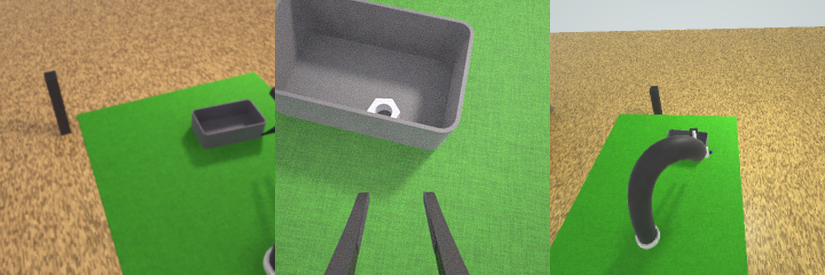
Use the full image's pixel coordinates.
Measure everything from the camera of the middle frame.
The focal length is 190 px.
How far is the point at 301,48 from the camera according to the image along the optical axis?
0.242 meters

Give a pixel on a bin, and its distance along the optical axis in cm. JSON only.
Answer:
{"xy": [361, 66], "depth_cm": 24.6}

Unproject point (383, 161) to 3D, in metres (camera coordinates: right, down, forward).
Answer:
(-0.033, 0.028, 0.215)

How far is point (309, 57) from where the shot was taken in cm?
24.4

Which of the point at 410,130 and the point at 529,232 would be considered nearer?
the point at 410,130

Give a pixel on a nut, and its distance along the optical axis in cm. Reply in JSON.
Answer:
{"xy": [385, 106], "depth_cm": 22.1}

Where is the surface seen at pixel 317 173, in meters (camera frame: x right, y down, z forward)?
(-0.106, 0.040, 0.204)

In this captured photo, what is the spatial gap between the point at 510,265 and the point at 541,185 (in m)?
0.092

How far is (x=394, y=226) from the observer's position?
0.196 metres

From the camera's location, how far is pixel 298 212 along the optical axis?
0.191 meters

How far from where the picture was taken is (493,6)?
0.301 m

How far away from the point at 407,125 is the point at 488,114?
0.418 ft

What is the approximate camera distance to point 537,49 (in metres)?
0.282

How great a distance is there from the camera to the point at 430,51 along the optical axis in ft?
0.813

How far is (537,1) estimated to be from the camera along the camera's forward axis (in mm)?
312

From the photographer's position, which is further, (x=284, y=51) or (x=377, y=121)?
(x=284, y=51)

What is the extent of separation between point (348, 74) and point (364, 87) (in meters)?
0.029

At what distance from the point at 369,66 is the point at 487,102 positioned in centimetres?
15.8
